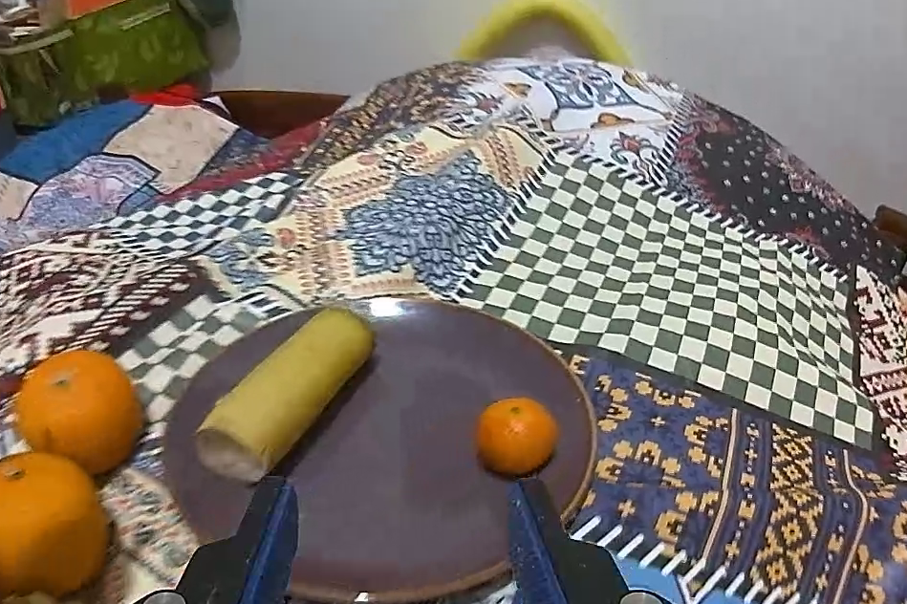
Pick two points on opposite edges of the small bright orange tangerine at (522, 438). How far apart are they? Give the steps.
Actual size: about 3.5 cm
Edge pixels: (476, 438), (559, 438)
Apparent size = 559 - 476 = 83 px
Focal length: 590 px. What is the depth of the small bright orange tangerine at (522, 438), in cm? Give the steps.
Distance from the camera = focal length * actual size / apparent size = 590 * 3.5 / 83 = 24.9 cm
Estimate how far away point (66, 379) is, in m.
0.242
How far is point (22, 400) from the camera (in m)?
0.237
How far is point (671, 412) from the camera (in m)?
0.275
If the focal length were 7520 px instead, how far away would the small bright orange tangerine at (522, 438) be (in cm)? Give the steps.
Distance from the camera = focal length * actual size / apparent size = 7520 * 3.5 / 83 = 317.1 cm
